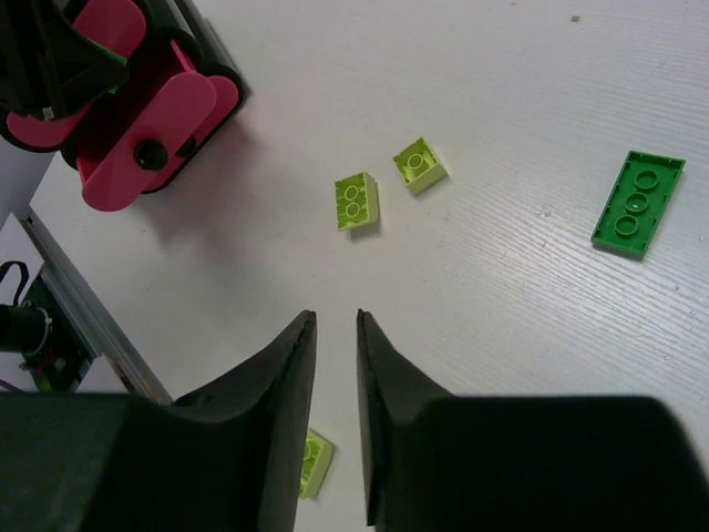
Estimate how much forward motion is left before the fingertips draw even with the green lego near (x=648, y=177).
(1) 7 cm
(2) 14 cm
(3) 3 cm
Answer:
2
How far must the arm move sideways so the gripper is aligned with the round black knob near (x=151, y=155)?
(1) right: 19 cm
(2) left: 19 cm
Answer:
2
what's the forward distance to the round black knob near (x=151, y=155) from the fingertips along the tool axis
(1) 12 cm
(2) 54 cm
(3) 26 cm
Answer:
3
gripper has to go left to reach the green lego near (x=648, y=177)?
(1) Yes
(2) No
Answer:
2
